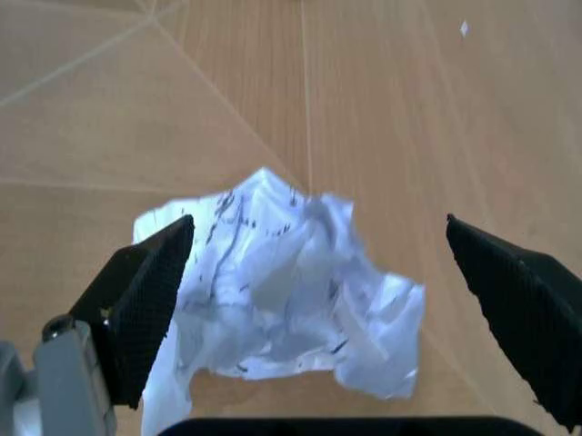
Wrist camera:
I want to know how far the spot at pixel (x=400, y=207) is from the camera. The depth is 23.5cm.
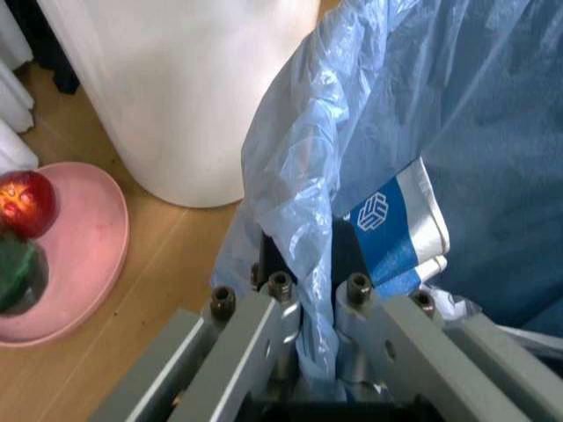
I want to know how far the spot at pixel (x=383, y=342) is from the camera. The depth is 8.1cm.
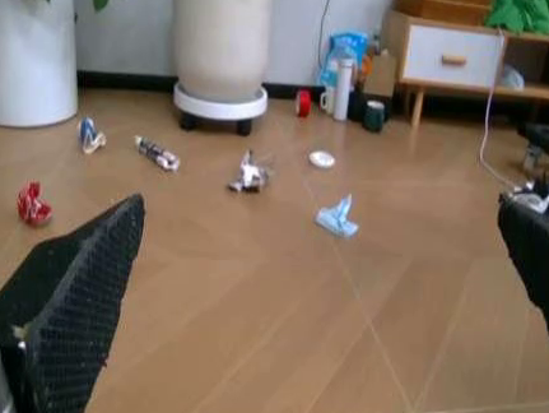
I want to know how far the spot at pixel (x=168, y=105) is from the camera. The depth is 189.5cm.
